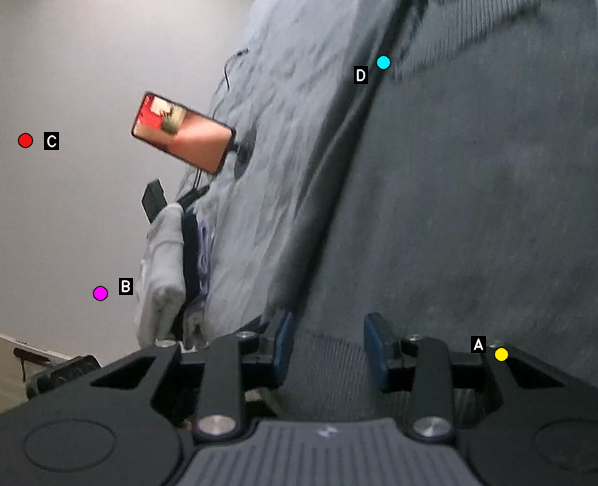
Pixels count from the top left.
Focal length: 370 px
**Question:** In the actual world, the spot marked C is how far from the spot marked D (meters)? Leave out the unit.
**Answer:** 1.63

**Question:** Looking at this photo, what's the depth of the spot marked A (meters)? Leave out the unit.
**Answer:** 0.08

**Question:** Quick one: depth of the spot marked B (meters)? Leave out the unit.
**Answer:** 1.37

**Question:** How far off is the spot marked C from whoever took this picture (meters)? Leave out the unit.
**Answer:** 1.23

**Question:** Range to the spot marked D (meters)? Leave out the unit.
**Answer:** 0.23

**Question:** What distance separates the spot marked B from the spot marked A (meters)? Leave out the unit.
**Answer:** 1.58

